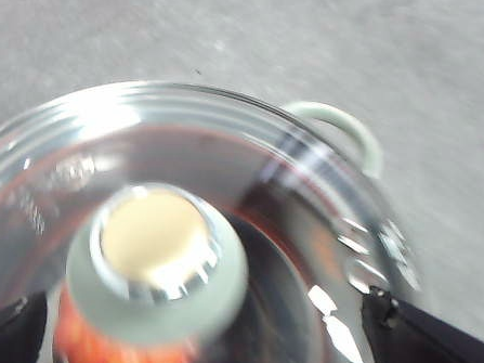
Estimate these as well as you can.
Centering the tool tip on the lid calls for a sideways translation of 3.4 centimetres right.
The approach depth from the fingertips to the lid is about 13.7 centimetres.
